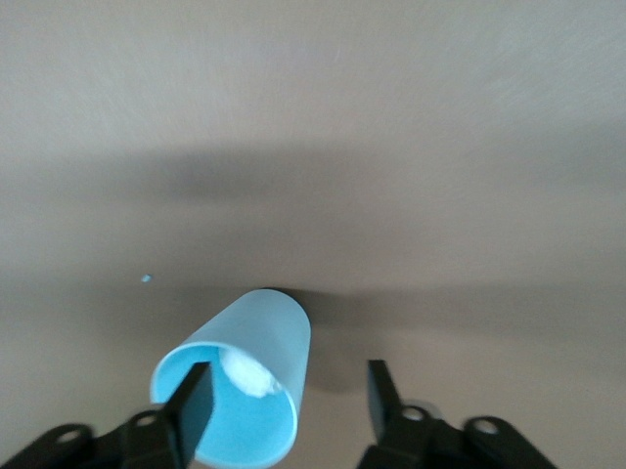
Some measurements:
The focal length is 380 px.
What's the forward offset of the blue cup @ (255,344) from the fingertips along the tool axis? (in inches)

approximately 0.4 inches

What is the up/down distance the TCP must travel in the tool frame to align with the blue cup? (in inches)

0.4 inches up

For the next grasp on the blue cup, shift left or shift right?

left

